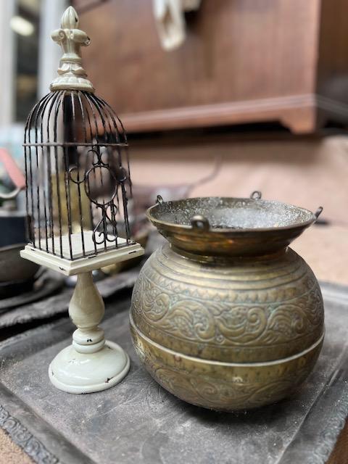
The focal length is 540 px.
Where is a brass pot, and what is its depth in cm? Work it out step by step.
Position in the image: (228, 303)
Edge pixels: (225, 199), (230, 409)
Size in the image = sqrt((230 - 225)**2 + (409 - 199)**2) = 210 px
Actual size ~ 20.0 cm
Distance = focal length * actual size / size in the image = 540 * 20.0 / 210 = 51.4 cm
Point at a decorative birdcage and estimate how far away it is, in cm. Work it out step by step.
Position in the image: (79, 206)
Edge pixels: (67, 9), (90, 389)
Size in the image = sqrt((90 - 67)**2 + (389 - 9)**2) = 381 px
Actual size ~ 43.6 cm
Distance = focal length * actual size / size in the image = 540 * 43.6 / 381 = 61.8 cm
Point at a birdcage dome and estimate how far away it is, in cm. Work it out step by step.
Position in the image: (74, 120)
Edge pixels: (28, 117), (122, 125)
Size in the image = sqrt((122 - 28)**2 + (125 - 117)**2) = 94 px
Actual size ~ 11.6 cm
Distance = focal length * actual size / size in the image = 540 * 11.6 / 94 = 66.6 cm
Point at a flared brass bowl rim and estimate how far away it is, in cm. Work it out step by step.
Position in the image: (228, 230)
Edge pixels: (146, 214), (317, 218)
Size in the image = sqrt((317 - 146)**2 + (218 - 214)**2) = 171 px
Actual size ~ 16.7 cm
Distance = focal length * actual size / size in the image = 540 * 16.7 / 171 = 52.7 cm
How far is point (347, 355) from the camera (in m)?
0.656
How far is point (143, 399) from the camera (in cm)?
57.7
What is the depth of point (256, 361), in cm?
49.6
